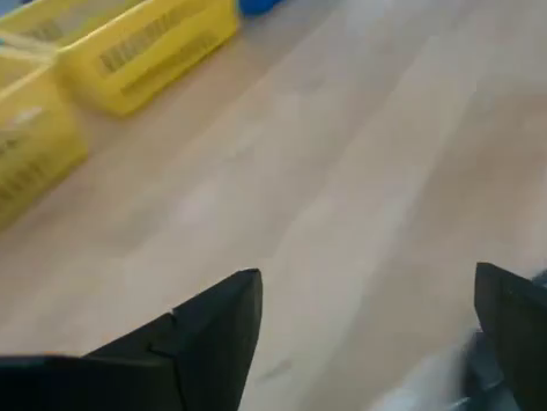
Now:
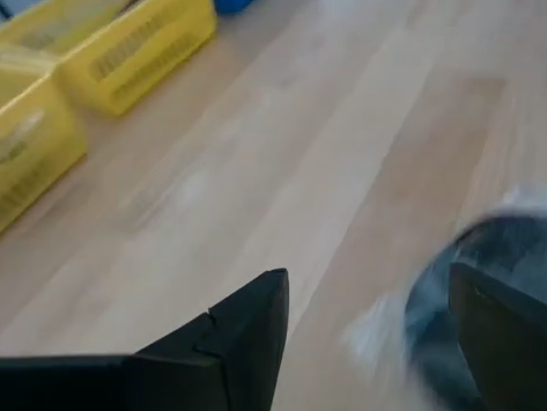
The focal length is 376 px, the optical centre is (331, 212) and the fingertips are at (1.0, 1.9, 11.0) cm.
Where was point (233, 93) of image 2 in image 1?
[252, 98]
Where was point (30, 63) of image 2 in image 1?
[30, 52]
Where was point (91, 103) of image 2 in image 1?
[96, 100]
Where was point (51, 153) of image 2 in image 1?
[50, 150]
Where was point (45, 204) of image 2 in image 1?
[41, 205]
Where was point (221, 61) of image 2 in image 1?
[241, 64]
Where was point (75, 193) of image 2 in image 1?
[74, 196]
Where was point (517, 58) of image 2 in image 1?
out of view
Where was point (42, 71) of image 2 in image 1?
[40, 60]
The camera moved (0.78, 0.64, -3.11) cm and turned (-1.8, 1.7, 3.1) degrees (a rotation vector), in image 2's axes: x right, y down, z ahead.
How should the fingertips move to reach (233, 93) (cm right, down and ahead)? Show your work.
Same point in image 1: (252, 98)
Lens distortion: small
Without the rotation = (252, 98) rotated by (1.8, -1.7, -3.1) degrees = (233, 89)
Disparity in y = 89 − 93 = -4 px, too small to triangulate
Estimated depth ≈ 27.5 cm
Right of the camera = (x − centre x) × depth / focal length = (233 − 331) × 27.5 / 376 = -7.2 cm
Down from the camera = (y − centre y) × depth / focal length = (93 − 212) × 27.5 / 376 = -8.7 cm
From the fingertips = (right, down, depth) − fingertips = (-7.2, -8.7, 27.5) − (1.0, 1.9, 11.0) = (-8.2, -10.6, 16.5) cm
Between the fingers? no
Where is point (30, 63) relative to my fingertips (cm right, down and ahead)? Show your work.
Same point in image 1: (30, 52)
Lens distortion: small
Without the rotation = (30, 52) rotated by (1.8, -1.7, -3.1) degrees = (-2, 51)
Disparity in x = -2 − 30 = -32 px
Pixels from centre = -2 − 331 = -333 px
Depth = (focal length × move right − pixels from centre × move ahead) / disparity = (376 × 0.78 − (-333) × (-3.11)) / (-32) = (293.28 − 1035.63) / (-32) = -742.35 / (-32) = 23.2 cm
Right of the camera ≈ -18.8 cm
Down from the camera ≈ -9.4 cm
From the fingertips = (right, down, depth) − fingertips = (-18.8, -9.4, 23.2) − (1.0, 1.9, 11.0) = (-19.8, -11.3, 12.2) cm
Between the fingers? no
